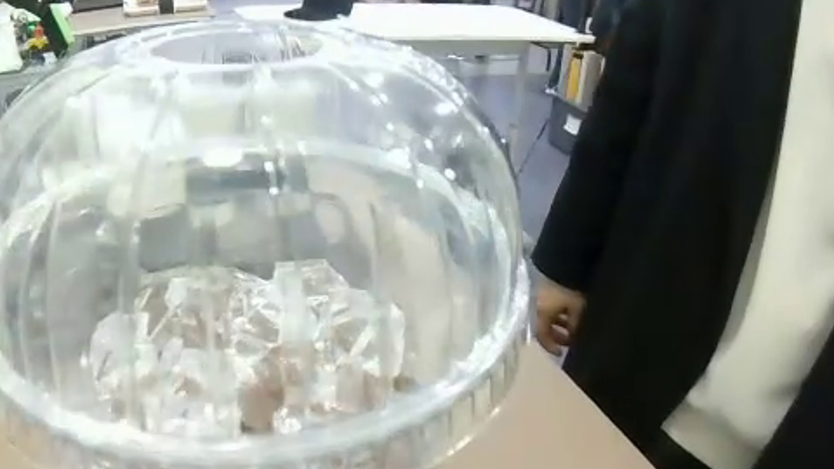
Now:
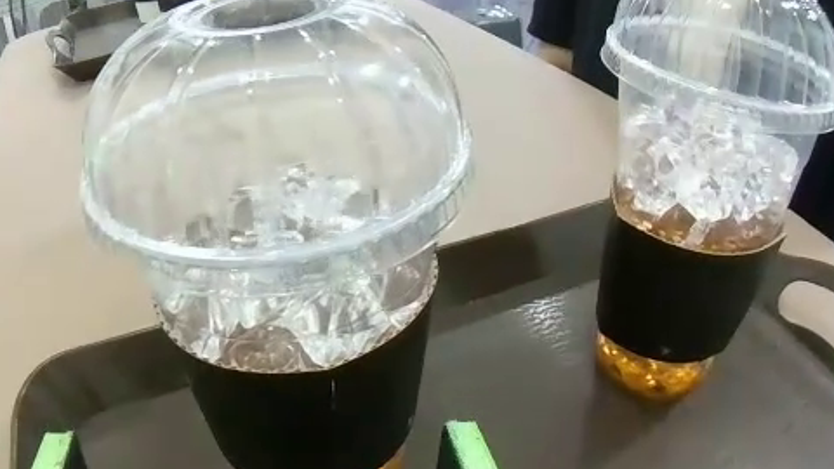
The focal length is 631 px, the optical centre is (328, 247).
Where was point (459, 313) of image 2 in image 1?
out of view
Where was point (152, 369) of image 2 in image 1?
out of view
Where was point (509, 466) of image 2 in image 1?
out of view
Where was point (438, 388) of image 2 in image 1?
out of view
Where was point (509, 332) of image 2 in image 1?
out of view
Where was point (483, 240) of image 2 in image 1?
out of view
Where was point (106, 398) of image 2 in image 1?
out of view
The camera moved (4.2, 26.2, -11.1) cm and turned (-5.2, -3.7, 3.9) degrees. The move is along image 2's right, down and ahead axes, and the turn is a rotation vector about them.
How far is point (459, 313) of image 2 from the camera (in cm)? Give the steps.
Same point in image 1: out of view, so can't triangulate
Depth by eye ≈ 30.9 cm
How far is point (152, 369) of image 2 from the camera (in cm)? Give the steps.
Same point in image 1: out of view, so can't triangulate
Depth by eye ≈ 27.9 cm
